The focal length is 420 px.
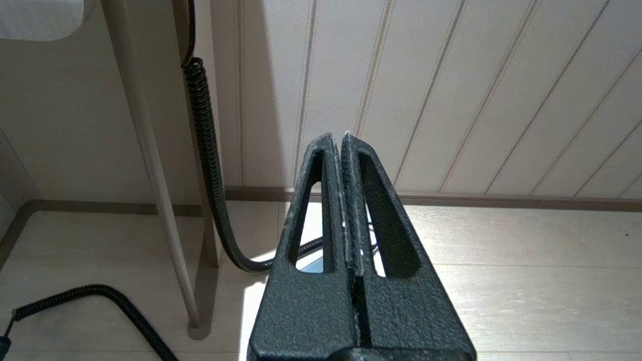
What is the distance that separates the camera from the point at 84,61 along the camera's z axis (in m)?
0.693

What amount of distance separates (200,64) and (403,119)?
1.706 ft

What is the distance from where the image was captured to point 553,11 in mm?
707

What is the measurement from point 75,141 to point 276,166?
1.445 feet

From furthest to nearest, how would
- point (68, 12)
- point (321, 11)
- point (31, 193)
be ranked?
point (31, 193), point (321, 11), point (68, 12)

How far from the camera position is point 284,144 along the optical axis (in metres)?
0.939

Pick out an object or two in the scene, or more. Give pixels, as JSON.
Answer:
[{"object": "coiled black cable", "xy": [205, 140]}]

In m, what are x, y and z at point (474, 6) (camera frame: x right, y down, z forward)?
(0.259, -0.292, 0.690)

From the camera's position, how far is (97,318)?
84.6 cm

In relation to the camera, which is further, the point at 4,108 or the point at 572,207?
the point at 572,207

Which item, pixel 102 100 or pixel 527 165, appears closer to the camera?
pixel 102 100

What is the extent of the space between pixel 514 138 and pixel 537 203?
0.290 meters

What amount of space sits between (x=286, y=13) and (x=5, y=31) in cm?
48.3

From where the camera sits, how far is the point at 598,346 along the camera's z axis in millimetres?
934

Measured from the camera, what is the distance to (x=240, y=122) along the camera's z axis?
878mm

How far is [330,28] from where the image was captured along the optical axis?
27.92 inches

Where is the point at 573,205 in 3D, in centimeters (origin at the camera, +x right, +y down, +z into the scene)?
(69.9, 6.9, 116.5)

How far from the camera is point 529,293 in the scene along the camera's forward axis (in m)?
0.996
